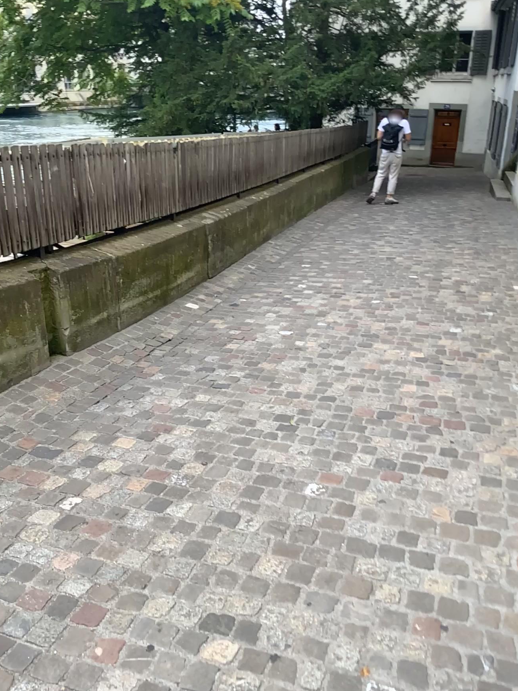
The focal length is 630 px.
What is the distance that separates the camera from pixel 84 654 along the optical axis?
1.79 metres

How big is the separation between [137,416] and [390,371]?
160 cm

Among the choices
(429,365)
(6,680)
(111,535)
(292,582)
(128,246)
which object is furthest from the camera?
(128,246)

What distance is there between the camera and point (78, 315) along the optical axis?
3.90 m

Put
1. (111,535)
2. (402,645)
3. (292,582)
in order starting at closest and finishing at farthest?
(402,645) < (292,582) < (111,535)

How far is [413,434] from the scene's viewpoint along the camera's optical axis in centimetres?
310

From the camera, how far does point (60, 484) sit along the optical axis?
2613 millimetres

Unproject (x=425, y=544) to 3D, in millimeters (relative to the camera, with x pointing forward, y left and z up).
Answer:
(2269, -593, -705)

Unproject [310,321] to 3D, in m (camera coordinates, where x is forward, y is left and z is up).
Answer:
(4.90, -0.40, 0.19)

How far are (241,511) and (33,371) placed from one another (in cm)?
170

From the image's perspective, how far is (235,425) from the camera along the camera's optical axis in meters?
3.17

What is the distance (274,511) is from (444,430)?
3.63 feet

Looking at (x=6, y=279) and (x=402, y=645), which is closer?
(x=402, y=645)

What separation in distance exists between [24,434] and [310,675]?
6.06 ft

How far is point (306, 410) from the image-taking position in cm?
335

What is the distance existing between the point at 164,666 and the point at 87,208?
3008 millimetres

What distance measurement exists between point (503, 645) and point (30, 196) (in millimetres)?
3086

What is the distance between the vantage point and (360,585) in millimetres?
2061

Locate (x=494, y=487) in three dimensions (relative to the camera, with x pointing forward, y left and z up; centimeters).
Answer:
(263, -97, -59)

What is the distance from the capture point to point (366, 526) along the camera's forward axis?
237cm

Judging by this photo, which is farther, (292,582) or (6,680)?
(292,582)

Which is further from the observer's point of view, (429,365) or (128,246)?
(128,246)

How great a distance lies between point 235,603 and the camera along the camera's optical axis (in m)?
1.98
